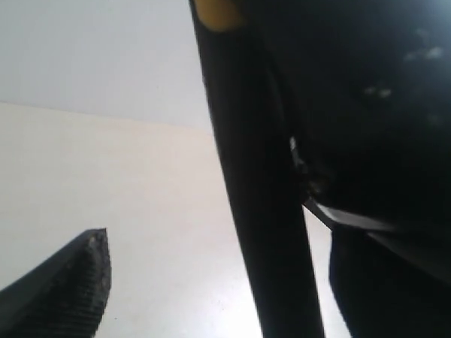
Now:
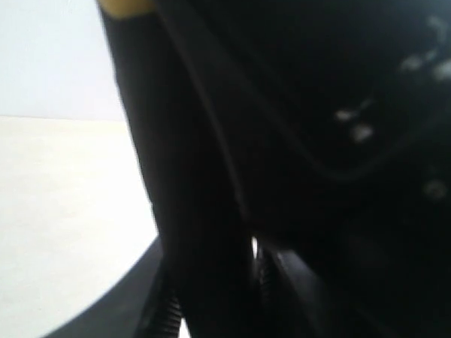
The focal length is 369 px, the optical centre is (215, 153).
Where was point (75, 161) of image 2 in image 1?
[104, 156]
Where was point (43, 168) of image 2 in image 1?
[75, 159]
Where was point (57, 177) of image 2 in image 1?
[88, 169]
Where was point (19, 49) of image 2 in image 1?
[60, 47]
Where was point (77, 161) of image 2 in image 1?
[105, 156]
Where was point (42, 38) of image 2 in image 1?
[82, 39]
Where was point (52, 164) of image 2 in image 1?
[83, 157]
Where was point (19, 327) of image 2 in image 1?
hidden
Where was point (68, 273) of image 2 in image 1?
hidden
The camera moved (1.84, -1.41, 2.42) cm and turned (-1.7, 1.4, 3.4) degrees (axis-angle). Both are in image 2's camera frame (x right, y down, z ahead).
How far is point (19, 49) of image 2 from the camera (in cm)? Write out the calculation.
In image 1: (60, 47)
Lens distortion: small
Without the rotation = (60, 47) rotated by (1.7, -1.4, -3.4) degrees = (41, 44)
Parallax in x = 41 - 19 = 22 px
Pixels from centre = 41 - 215 = -174 px
Depth = (focal length * move right - pixels from centre * move ahead) / parallax = (369 * 1.84 - (-174) * 2.42) / 22 = (678.96 - (-421.08)) / 22 = 1100.04 / 22 = 50.0 cm
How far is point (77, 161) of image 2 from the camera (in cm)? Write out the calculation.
In image 1: (105, 156)
Lens distortion: small
Without the rotation = (105, 156) rotated by (1.7, -1.4, -3.4) degrees = (95, 152)
Parallax in x = 95 - 77 = 18 px
Pixels from centre = 95 - 215 = -120 px
Depth = (focal length * move right - pixels from centre * move ahead) / parallax = (369 * 1.84 - (-120) * 2.42) / 18 = (678.96 - (-290.4)) / 18 = 969.36 / 18 = 53.9 cm
